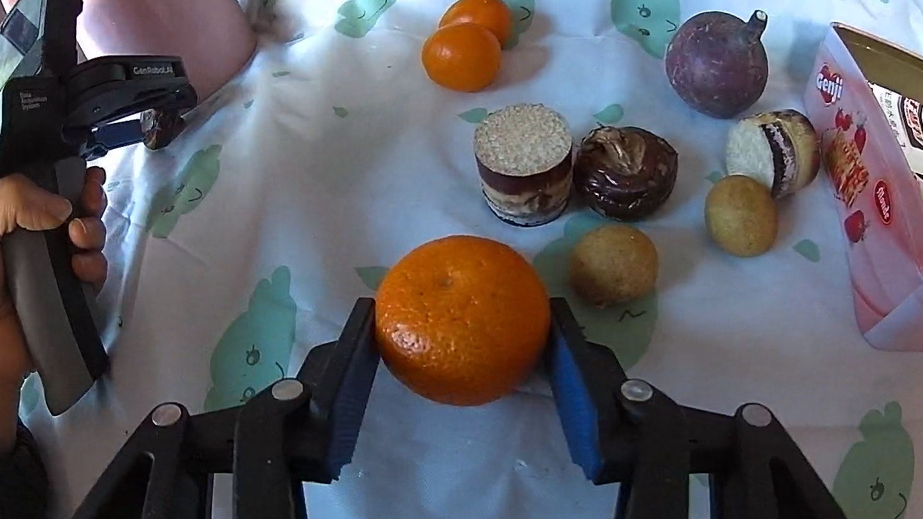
Does a 2 cm opening suffice to grasp the orange at (462, 311) across its width?
[1] Yes
[2] No
Answer: 2
Of the orange at (462, 311) and the brownish-yellow fruit at (740, 212), which lies nearer to the camera?
[1] the brownish-yellow fruit
[2] the orange
Answer: 2
